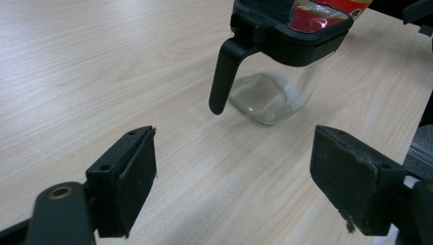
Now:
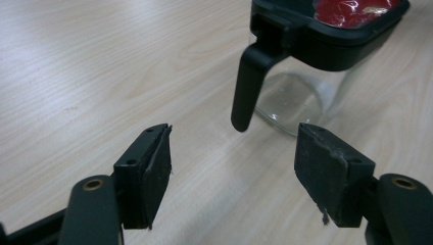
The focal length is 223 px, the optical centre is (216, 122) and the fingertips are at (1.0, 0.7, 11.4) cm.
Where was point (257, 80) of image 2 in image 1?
[232, 67]
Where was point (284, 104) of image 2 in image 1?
[256, 98]
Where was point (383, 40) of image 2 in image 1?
[335, 47]
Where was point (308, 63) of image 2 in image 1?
[274, 58]
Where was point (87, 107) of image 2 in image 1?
[76, 85]
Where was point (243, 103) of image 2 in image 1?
[219, 89]
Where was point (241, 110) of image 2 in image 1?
[217, 96]
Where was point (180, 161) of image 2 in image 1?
[161, 136]
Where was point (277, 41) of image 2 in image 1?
[249, 37]
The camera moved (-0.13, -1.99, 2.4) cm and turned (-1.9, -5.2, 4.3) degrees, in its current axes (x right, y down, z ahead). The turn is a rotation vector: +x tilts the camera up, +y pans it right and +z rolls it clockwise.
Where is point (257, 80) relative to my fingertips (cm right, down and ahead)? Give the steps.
In image 1: (232, 67)
Lens distortion: small
Without the rotation = (232, 67) rotated by (1.9, 5.2, -4.3) degrees = (248, 57)
Disparity in y = 57 - 80 = -23 px
Pixels from centre = 57 - 122 = -65 px
Depth = (focal length * move down - pixels from centre * move ahead) / disparity = (223 * (-1.99) - (-65) * 2.4) / (-23) = (-443.77 - (-156)) / (-23) = -287.77 / (-23) = 12.5 cm
Right of the camera = (x - centre x) * depth / focal length = (257 - 216) * 12.5 / 223 = 2.3 cm
Down from the camera = (y - centre y) * depth / focal length = (80 - 122) * 12.5 / 223 = -2.4 cm
Offset = (right, down, depth) - fingertips = (2.3, -2.4, 12.5) - (1.0, 0.7, 11.4) = (1.3, -3.1, 1.1) cm
Between the fingers? no
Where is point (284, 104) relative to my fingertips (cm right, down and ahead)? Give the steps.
In image 1: (256, 98)
Lens distortion: small
Without the rotation = (256, 98) rotated by (1.9, 5.2, -4.3) degrees = (275, 86)
Disparity in y = 86 - 104 = -18 px
Pixels from centre = 86 - 122 = -36 px
Depth = (focal length * move down - pixels from centre * move ahead) / disparity = (223 * (-1.99) - (-36) * 2.4) / (-18) = (-443.77 - (-86.4)) / (-18) = -357.37 / (-18) = 19.9 cm
Right of the camera = (x - centre x) * depth / focal length = (284 - 216) * 19.9 / 223 = 6.1 cm
Down from the camera = (y - centre y) * depth / focal length = (104 - 122) * 19.9 / 223 = -1.6 cm
Offset = (right, down, depth) - fingertips = (6.1, -1.6, 19.9) - (1.0, 0.7, 11.4) = (5.1, -2.3, 8.5) cm
Between the fingers? no
